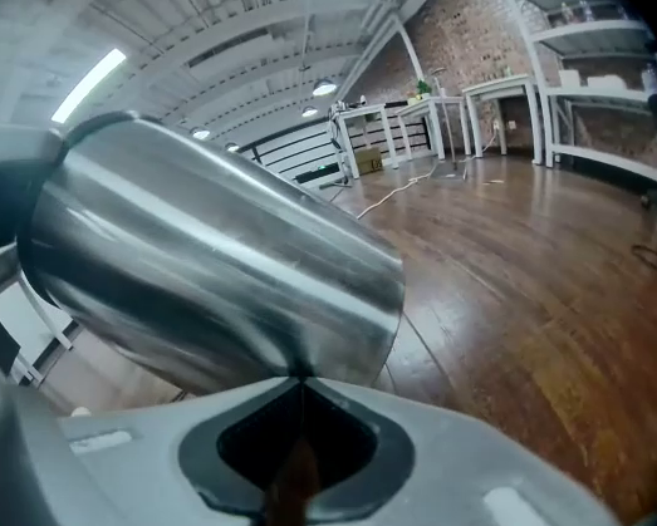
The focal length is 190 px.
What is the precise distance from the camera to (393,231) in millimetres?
585

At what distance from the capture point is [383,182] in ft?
4.66

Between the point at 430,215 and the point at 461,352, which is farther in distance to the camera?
the point at 430,215

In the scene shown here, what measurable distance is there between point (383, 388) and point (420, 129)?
12.863ft

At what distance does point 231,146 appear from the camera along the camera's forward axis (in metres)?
5.09

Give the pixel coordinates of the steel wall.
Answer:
(212,261)

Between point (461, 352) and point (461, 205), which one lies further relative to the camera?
point (461, 205)

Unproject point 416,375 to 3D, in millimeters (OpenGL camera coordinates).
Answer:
(113, -137, -204)

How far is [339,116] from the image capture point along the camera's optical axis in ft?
5.75

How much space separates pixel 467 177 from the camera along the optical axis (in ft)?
3.17

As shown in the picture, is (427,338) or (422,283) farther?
(422,283)

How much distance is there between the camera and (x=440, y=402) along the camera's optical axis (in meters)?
0.17

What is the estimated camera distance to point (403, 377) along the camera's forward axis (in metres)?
0.21

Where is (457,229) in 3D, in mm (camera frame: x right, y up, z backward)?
(364, 100, -491)

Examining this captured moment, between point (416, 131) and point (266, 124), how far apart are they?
5063mm

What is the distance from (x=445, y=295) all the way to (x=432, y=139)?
11.715ft

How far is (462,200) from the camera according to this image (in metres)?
0.68

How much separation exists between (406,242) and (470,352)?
33.8 cm
